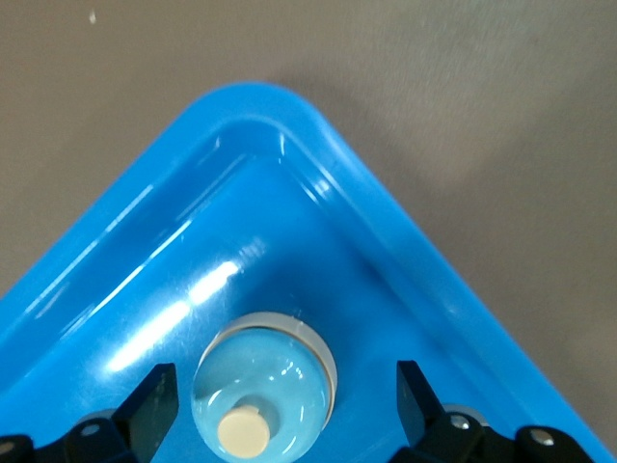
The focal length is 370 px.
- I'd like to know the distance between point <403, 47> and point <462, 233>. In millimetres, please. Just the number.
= 84
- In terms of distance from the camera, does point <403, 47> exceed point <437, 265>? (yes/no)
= Yes
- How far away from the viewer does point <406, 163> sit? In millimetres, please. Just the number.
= 164
